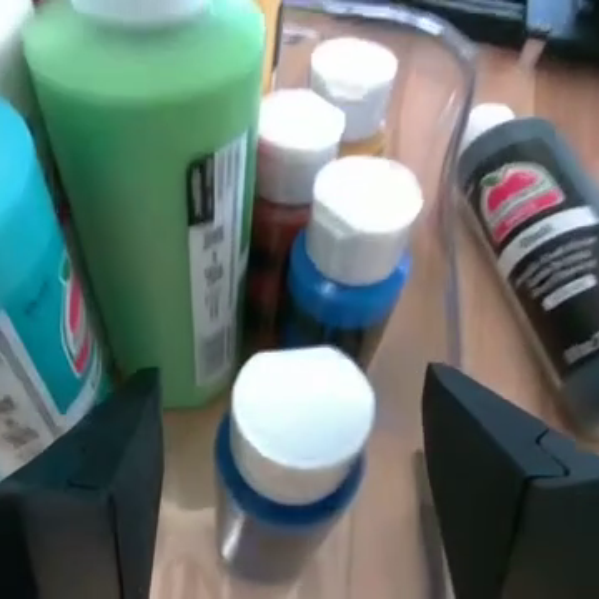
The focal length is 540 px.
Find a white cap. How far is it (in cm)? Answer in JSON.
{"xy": [301, 410], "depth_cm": 10.0}
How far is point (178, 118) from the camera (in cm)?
10.8
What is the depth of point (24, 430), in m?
0.119
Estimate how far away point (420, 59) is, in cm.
35.0
